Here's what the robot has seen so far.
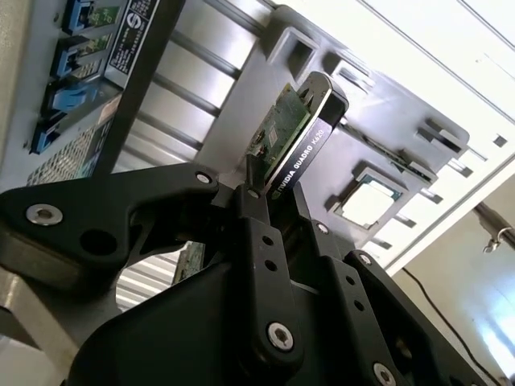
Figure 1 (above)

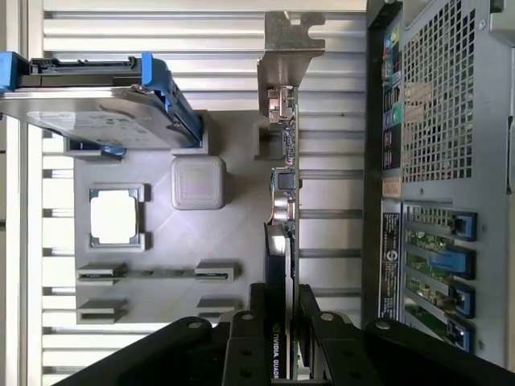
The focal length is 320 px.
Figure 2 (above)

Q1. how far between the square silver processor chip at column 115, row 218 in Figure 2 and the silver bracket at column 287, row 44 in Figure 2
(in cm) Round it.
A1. approximately 24 cm

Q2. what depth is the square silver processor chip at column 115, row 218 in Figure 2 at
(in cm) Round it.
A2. approximately 29 cm

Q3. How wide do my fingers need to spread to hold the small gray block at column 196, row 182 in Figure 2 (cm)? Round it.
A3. approximately 3 cm

